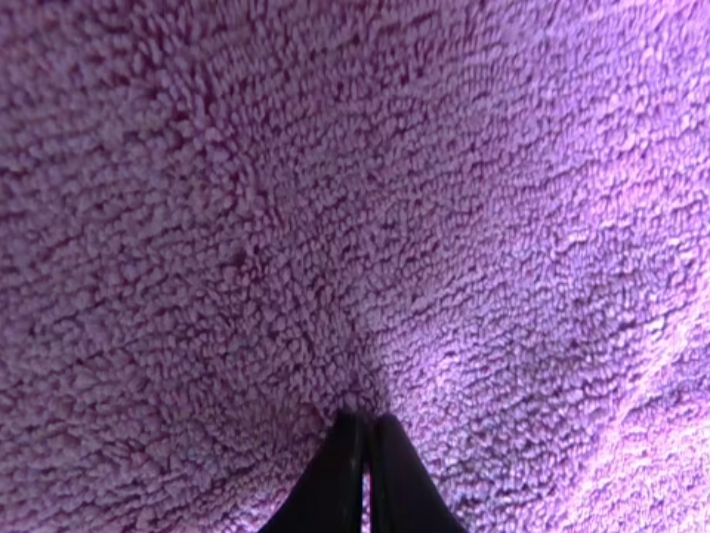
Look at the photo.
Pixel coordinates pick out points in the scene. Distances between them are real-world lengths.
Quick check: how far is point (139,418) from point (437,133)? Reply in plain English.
Approximately 2.6 inches.
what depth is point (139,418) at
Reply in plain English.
Somewhere near 3.1 inches.
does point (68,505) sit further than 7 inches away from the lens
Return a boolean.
False
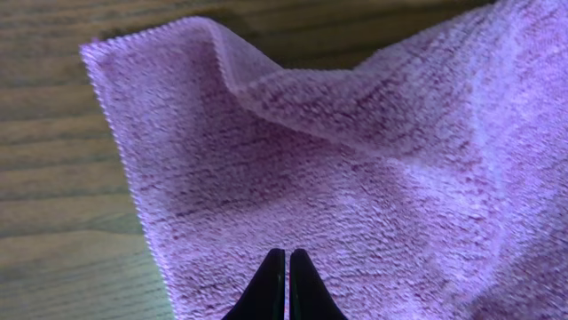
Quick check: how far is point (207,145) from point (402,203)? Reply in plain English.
Approximately 3.3 inches.
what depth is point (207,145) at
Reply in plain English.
Somewhere near 4.6 inches.
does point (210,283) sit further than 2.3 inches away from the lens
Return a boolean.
True
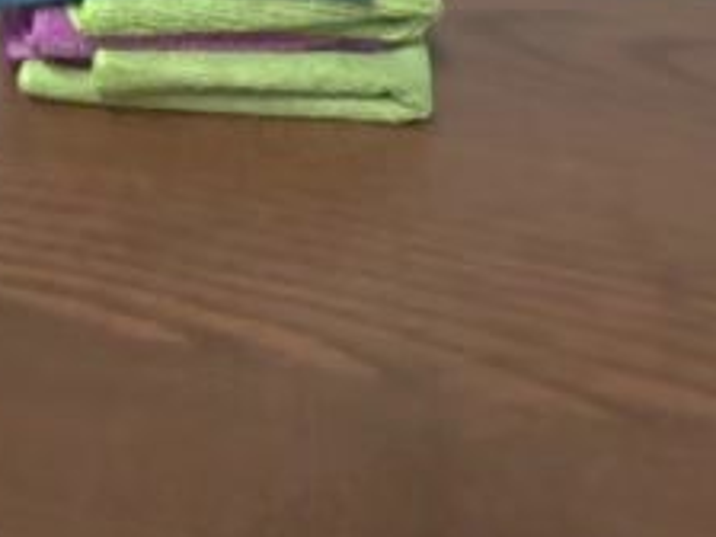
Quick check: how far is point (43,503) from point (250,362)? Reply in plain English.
Approximately 2.9 inches.
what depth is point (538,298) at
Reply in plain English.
Somewhere near 14.4 inches.
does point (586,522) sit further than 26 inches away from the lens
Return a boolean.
False
